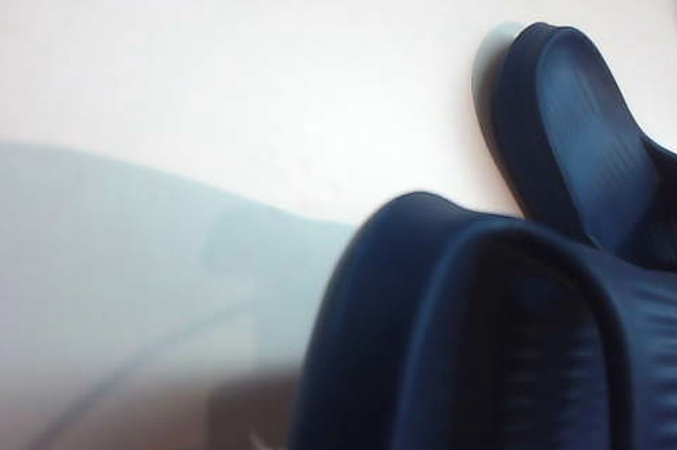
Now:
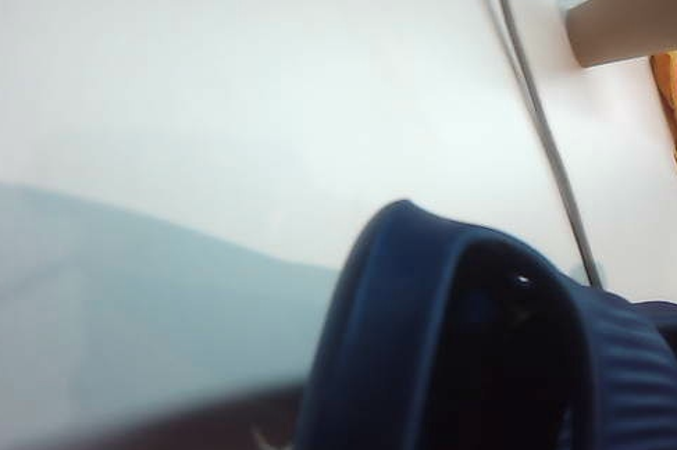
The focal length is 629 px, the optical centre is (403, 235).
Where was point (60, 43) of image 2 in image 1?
[436, 67]
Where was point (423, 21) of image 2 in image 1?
[644, 82]
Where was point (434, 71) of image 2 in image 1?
[648, 121]
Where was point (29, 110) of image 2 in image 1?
[418, 103]
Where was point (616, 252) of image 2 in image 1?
out of view
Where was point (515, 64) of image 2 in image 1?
out of view
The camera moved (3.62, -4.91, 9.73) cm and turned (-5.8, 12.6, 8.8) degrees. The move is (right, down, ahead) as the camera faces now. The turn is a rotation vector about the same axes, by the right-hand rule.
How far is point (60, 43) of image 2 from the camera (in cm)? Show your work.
Match in image 1: (436, 67)
Lens distortion: small
With the camera's turn undone = (436, 67) rotated by (5.8, -12.6, -8.8) degrees = (263, 1)
Shift in x = 263 − 60 = 203 px
Pixels from centre = 263 − 403 = -140 px
Depth = (focal length × move right − pixels from centre × move ahead) ÷ shift = (629 × 3.62 − (-140) × 9.73) ÷ 203 = (2276.98 − (-1362.2)) ÷ 203 = 3639.18 ÷ 203 = 17.9 cm
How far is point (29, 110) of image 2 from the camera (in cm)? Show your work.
Match in image 1: (418, 103)
Lens distortion: small
With the camera's turn undone = (418, 103) rotated by (5.8, -12.6, -8.8) degrees = (250, 41)
Shift in x = 250 − 29 = 221 px
Pixels from centre = 250 − 403 = -153 px
Depth = (focal length × move right − pixels from centre × move ahead) ÷ shift = (629 × 3.62 − (-153) × 9.73) ÷ 221 = (2276.98 − (-1488.69)) ÷ 221 = 3765.67 ÷ 221 = 17.0 cm
